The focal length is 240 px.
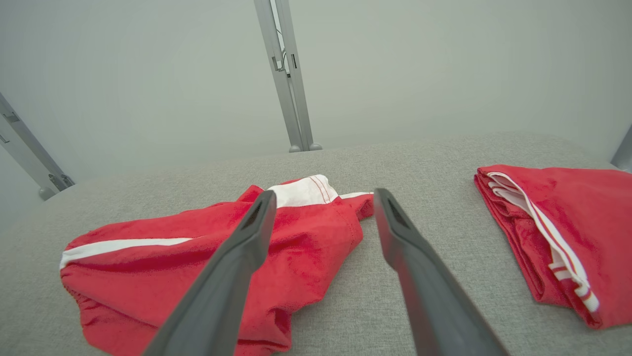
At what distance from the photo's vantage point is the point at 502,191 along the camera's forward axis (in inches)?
10.69

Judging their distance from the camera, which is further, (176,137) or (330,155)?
(176,137)

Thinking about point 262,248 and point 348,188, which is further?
point 348,188

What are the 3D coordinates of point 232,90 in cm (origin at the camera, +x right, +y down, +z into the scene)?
(-23.8, -25.4, 71.2)

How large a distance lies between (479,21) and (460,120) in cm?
24.6

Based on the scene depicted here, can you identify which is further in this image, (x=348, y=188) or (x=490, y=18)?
(x=490, y=18)

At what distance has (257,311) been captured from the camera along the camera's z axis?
0.550ft

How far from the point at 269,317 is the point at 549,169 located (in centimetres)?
35.0

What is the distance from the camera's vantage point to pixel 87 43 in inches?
26.60

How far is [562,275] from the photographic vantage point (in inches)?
7.51

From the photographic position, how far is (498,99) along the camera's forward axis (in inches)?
25.48

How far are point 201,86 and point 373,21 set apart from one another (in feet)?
1.656

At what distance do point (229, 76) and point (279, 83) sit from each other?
0.146 metres

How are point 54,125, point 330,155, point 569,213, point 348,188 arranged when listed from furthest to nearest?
point 54,125
point 330,155
point 348,188
point 569,213

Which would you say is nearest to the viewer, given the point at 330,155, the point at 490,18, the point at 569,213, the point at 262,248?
the point at 262,248

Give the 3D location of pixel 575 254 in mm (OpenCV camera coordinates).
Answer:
(218, 64, 192)

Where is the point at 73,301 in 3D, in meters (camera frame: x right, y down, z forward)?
(-0.269, 0.139, 0.259)

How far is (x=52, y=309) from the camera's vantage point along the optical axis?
25.4cm

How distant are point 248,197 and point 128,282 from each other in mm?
134

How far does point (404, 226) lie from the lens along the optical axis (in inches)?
3.54

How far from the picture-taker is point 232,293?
6.3 cm

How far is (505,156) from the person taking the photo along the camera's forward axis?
0.362m

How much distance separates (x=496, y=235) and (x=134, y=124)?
3.287ft
